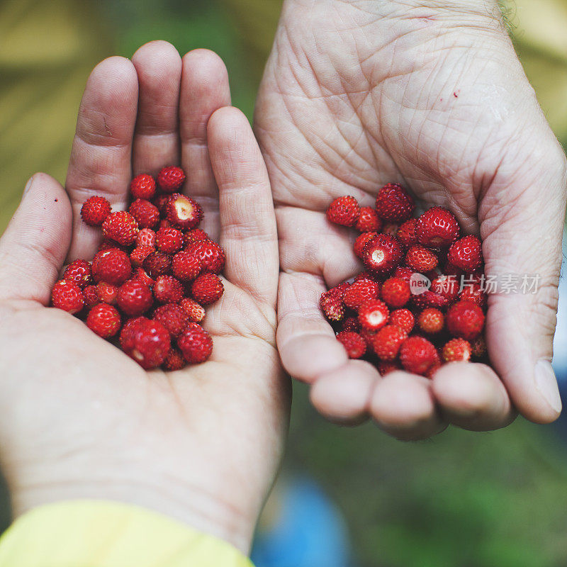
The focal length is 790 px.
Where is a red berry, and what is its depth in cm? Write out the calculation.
Pixel: (436, 228)
Endpoints: (415, 229), (458, 226)
Apparent size = √((458 - 415)² + (229 - 226)²) = 43 px
Real size ≈ 1.6 cm
Distance from the camera = focal length · real size / apparent size = 790 · 1.6 / 43 = 29.4 cm
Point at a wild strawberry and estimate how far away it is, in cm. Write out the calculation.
Pixel: (145, 341)
Endpoints: (126, 323), (164, 361)
Apparent size = √((164 - 126)² + (361 - 323)²) = 54 px
Real size ≈ 1.9 cm
Distance from the camera = focal length · real size / apparent size = 790 · 1.9 / 54 = 27.8 cm
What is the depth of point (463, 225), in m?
0.302
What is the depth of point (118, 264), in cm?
30.4
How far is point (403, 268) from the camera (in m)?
0.306
